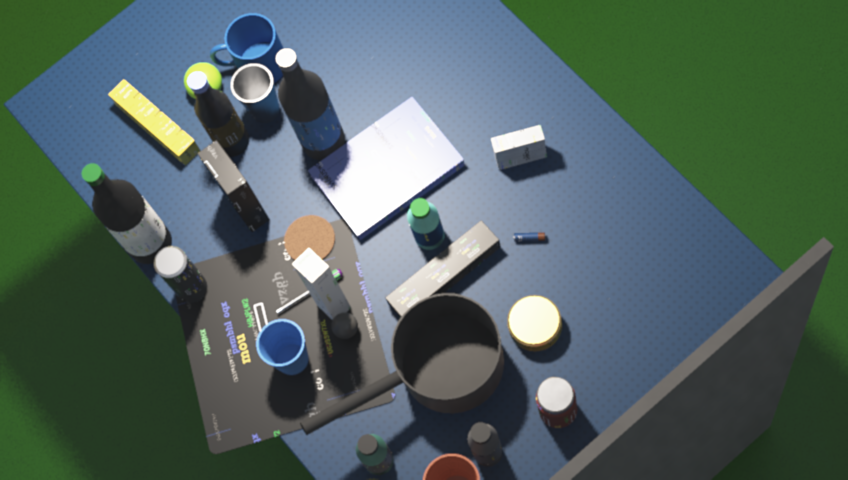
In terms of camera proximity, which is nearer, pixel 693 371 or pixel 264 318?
pixel 693 371

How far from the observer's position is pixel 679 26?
11.573 feet

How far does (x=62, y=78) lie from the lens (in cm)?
269.1

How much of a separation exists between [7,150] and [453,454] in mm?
1801

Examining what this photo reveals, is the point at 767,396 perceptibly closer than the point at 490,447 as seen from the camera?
No

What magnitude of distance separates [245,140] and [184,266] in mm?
295

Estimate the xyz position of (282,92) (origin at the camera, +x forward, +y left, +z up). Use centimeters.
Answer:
(238.6, 22.3, 23.2)

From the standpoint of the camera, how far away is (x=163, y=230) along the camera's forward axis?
8.213 ft

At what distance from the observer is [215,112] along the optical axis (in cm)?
245.1

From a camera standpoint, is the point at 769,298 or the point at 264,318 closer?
the point at 769,298

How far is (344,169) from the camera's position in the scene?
253.1 centimetres

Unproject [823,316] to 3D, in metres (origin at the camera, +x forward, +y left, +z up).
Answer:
(3.239, -0.855, -0.164)

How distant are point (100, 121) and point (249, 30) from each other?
1.012 ft

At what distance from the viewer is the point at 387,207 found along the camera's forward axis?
249.6cm

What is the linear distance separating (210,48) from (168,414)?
3.303ft

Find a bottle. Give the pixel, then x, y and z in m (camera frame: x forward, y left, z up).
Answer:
[218,116], at (2.459, 0.334, 0.201)

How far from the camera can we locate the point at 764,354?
96.55 inches

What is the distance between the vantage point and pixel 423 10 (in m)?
2.647
